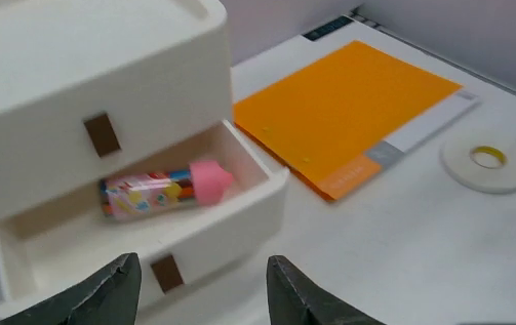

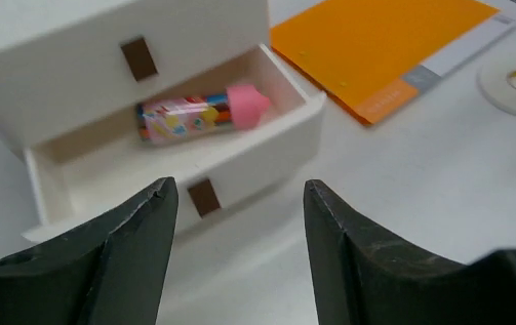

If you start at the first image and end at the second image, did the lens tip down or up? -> down
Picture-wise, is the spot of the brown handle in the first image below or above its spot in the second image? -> below
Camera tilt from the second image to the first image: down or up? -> up
